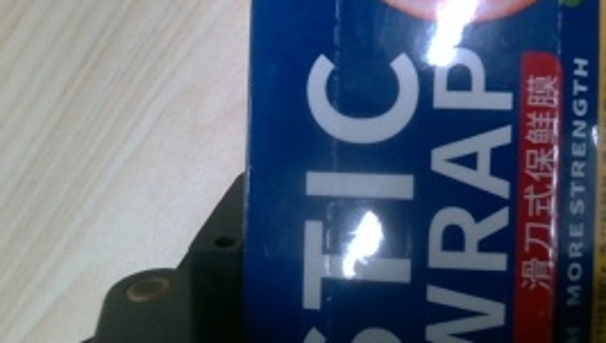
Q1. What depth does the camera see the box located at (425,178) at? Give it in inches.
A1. 2.3 inches.

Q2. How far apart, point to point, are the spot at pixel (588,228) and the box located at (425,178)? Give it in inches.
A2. 0.8 inches.

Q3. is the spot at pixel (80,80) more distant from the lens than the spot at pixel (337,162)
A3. Yes.

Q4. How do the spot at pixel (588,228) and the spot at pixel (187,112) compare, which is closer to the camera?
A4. The spot at pixel (588,228).

